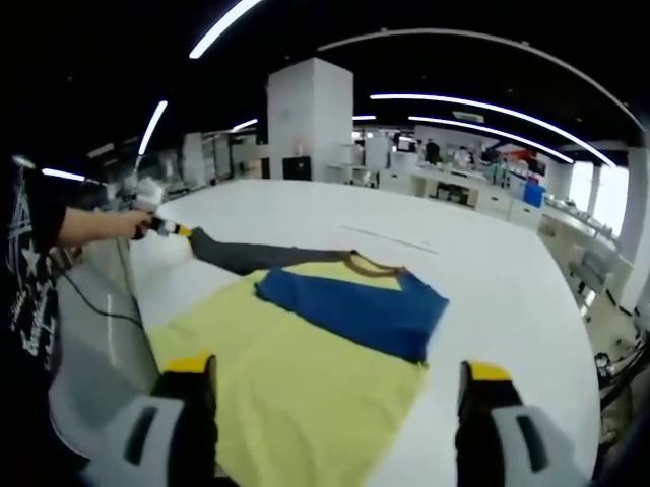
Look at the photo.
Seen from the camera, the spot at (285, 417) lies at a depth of 0.17 m.
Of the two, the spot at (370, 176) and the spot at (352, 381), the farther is the spot at (370, 176).
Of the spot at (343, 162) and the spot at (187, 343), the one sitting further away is the spot at (343, 162).
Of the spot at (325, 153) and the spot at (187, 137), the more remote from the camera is the spot at (187, 137).
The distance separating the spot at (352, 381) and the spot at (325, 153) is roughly 3.02 m.
